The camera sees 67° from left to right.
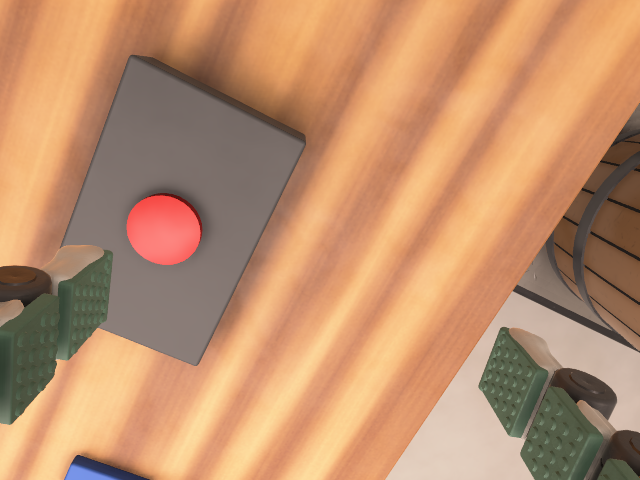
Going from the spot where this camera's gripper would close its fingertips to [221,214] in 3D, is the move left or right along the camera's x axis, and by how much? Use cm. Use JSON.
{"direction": "left", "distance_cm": 4.6}

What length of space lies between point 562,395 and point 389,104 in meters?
0.181

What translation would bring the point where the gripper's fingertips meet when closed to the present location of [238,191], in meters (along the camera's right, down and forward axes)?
(-0.036, -0.049, 0.094)

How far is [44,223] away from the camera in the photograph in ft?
0.900

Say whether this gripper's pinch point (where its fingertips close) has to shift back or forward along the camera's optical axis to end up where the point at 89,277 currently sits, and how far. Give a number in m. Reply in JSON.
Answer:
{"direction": "back", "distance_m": 0.023}

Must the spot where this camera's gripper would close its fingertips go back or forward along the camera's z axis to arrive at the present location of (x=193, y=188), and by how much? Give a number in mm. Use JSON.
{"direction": "forward", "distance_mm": 93}

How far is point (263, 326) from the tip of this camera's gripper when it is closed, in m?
0.158

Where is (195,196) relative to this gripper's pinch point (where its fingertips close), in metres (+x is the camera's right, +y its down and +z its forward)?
(-0.058, -0.046, 0.094)

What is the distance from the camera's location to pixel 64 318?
11.9 cm

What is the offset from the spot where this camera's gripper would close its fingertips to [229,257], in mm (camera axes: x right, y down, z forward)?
(-43, -16, 105)

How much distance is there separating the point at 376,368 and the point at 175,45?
0.727ft

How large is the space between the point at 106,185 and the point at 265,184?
0.078 meters

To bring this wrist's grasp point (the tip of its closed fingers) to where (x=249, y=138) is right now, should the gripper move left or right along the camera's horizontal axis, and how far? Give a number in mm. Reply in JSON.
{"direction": "left", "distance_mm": 30}

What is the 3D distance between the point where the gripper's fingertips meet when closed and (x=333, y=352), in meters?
0.167

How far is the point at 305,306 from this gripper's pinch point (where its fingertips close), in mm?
150

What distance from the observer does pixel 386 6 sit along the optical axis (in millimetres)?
245

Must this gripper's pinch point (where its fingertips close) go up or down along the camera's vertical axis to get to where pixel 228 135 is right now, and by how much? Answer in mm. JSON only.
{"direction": "up", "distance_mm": 75}

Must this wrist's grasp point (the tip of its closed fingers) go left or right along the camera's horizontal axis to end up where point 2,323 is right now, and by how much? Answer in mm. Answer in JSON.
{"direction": "left", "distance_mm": 58}

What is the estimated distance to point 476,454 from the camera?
1346mm

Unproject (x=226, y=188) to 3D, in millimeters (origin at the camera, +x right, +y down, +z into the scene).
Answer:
(-46, -26, 241)
